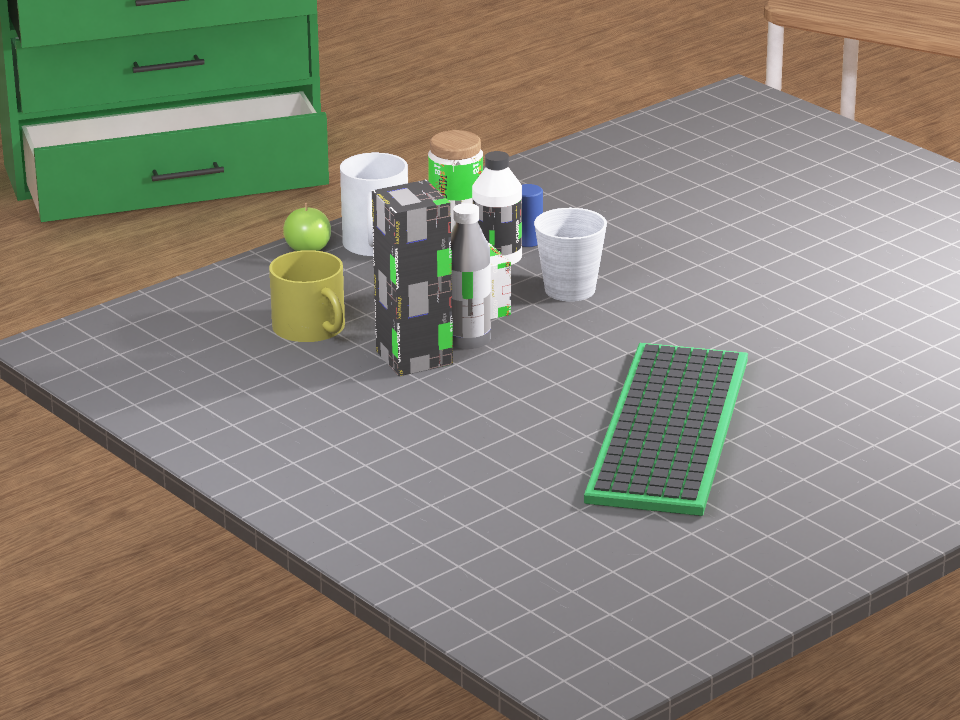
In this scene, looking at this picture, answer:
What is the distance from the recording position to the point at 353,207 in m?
3.592

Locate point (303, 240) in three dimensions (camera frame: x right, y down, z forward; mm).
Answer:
(-223, -151, 3592)

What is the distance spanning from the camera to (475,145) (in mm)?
3617

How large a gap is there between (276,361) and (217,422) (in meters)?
0.157

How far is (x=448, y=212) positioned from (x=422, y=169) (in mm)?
2240

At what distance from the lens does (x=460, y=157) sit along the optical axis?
360.9 cm

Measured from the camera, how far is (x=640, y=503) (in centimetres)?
305.5

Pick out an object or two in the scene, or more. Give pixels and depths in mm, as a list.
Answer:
- mug (307, 296): 3380 mm
- cup (570, 251): 3453 mm

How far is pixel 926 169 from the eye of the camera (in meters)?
3.834

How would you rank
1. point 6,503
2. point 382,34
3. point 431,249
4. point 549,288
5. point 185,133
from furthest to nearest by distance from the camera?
point 382,34
point 185,133
point 6,503
point 549,288
point 431,249

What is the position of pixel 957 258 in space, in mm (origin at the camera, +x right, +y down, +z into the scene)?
(604, -128, 3594)

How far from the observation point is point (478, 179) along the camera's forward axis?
3.559 m

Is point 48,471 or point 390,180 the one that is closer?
point 390,180

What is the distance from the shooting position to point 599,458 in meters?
3.130

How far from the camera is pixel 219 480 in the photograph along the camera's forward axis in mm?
3123

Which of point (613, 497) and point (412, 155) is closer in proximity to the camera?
point (613, 497)

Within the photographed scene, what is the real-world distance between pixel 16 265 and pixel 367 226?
1.724 m

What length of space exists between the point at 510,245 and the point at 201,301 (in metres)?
0.395
